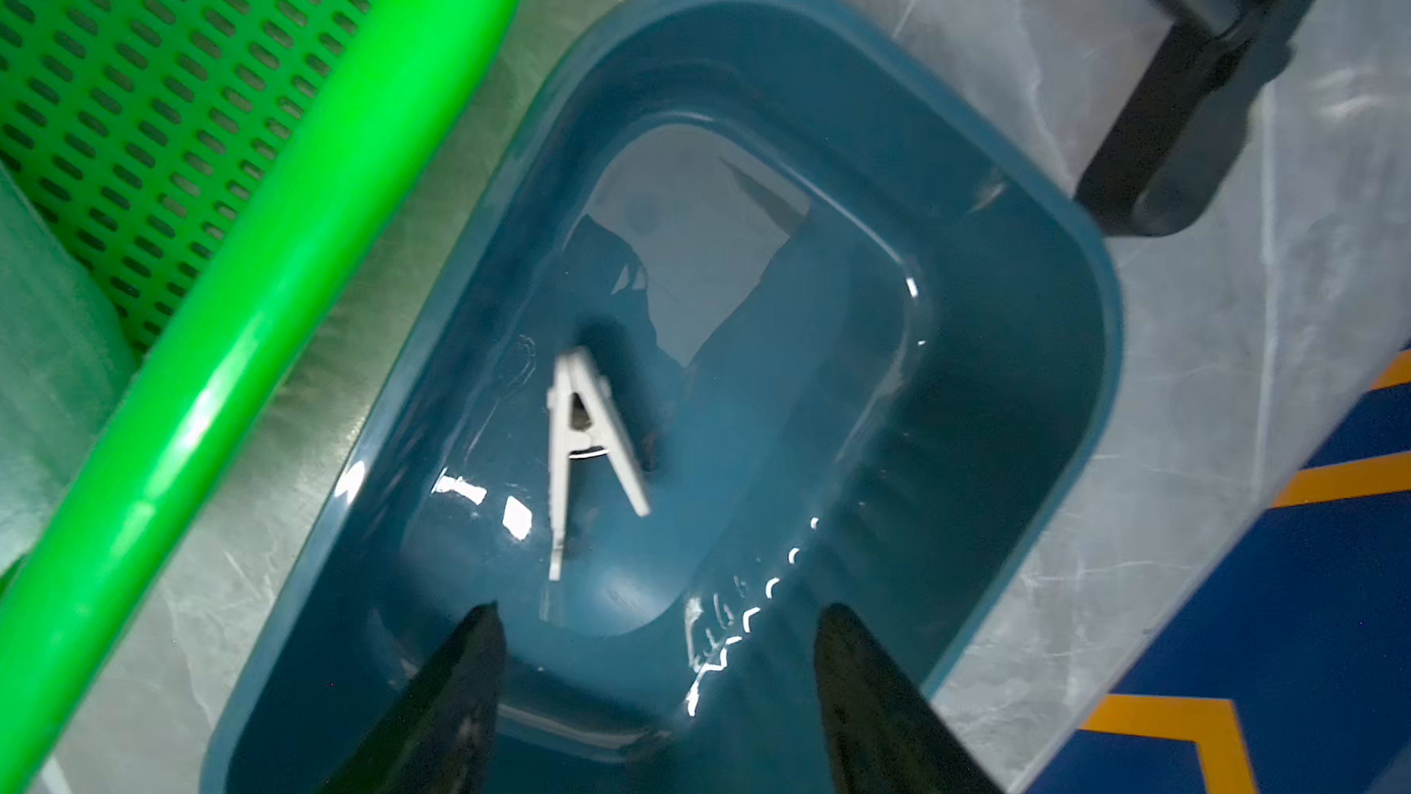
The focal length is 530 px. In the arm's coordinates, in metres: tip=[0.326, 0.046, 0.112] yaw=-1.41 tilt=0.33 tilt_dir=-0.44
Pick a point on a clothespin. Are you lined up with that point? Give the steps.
Clothespin: pixel (582, 445)
Going straight down, the gripper lands at: (617, 444)
Offset right in the picture: about -0.011 m
Offset up in the picture: about 0.000 m
Picture right, in the arm's axes = (cos(yaw), sin(yaw)) = (cos(-1.41), sin(-1.41)) = (0.160, -0.987)
Picture up, in the arm's axes = (-sin(yaw), cos(yaw)) = (0.987, 0.160)
Move = offset right * picture right + offset up * picture up = -0.011 * (0.160, -0.987) + 0.000 * (0.987, 0.160) = (-0.002, 0.011) m
Goal = tip + move = (0.326, 0.046) + (-0.002, 0.011) = (0.324, 0.057) m
Distance to move = sqrt((-0.002)^2 + 0.011^2) = 0.011 m
Lined up (within 0.02 m)? 0.011 < 0.02, so yes
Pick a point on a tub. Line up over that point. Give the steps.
Tub: pixel (1050, 329)
Going straight down, the gripper lands at: (617, 444)
Offset right in the picture: about 0.118 m
Offset up in the picture: about 0.041 m
Picture right, in the arm's axes = (cos(yaw), sin(yaw)) = (cos(-1.41), sin(-1.41)) = (0.160, -0.987)
Picture up, in the arm's axes = (-sin(yaw), cos(yaw)) = (0.987, 0.160)
Move = offset right * picture right + offset up * picture up = 0.118 * (0.160, -0.987) + 0.041 * (0.987, 0.160) = (0.059, -0.110) m
Goal = tip + move = (0.326, 0.046) + (0.059, -0.110) = (0.385, -0.064) m
Distance to move = sqrt(0.059^2 + (-0.110)^2) = 0.125 m
Lined up before moving (within 0.02 m)? 0.125 >= 0.02, so no
